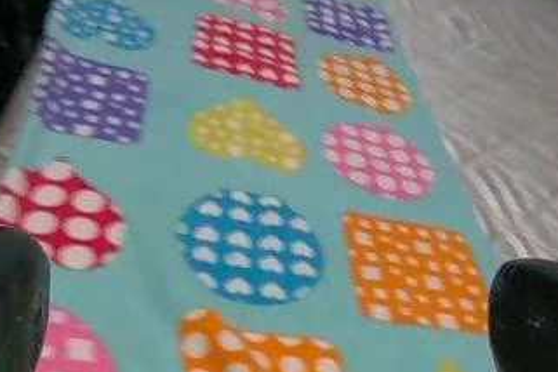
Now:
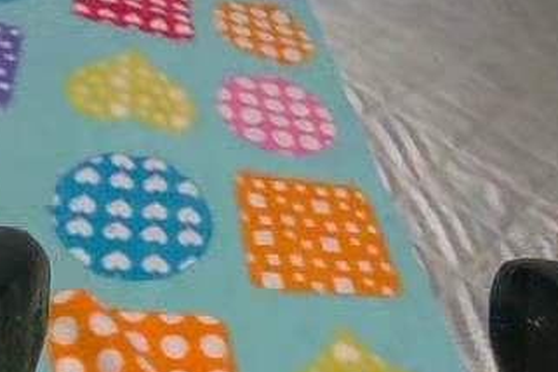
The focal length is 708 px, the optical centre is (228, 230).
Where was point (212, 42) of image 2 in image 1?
[318, 91]
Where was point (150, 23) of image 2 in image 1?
[260, 72]
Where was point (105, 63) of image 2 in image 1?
[222, 107]
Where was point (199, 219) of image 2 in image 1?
[310, 253]
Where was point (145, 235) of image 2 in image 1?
[263, 264]
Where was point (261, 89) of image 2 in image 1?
[364, 136]
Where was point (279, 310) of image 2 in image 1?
[387, 339]
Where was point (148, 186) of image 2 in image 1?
[264, 220]
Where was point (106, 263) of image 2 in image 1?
[229, 287]
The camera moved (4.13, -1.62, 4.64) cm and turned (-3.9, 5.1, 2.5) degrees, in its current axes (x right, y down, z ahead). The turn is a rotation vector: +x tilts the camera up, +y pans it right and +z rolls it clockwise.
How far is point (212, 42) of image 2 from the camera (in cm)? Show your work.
In image 1: (318, 91)
Lens distortion: small
Without the rotation = (318, 91) rotated by (3.9, -5.1, -2.5) degrees = (248, 39)
Shift in x = 248 − 212 = 36 px
Pixels from centre = 248 − 228 = 20 px
Depth = (focal length × move right − pixels from centre × move ahead) / shift = (708 × 4.13 − 20 × 4.64) / 36 = (2924.04 − 92.8) / 36 = 2831.24 / 36 = 78.6 cm
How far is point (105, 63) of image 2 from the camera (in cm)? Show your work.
In image 1: (222, 107)
Lens distortion: small
Without the rotation = (222, 107) rotated by (3.9, -5.1, -2.5) degrees = (152, 58)
Shift in x = 152 − 105 = 47 px
Pixels from centre = 152 − 228 = -76 px
Depth = (focal length × move right − pixels from centre × move ahead) / shift = (708 × 4.13 − (-76) × 4.64) / 47 = (2924.04 − (-352.64)) / 47 = 3276.68 / 47 = 69.7 cm
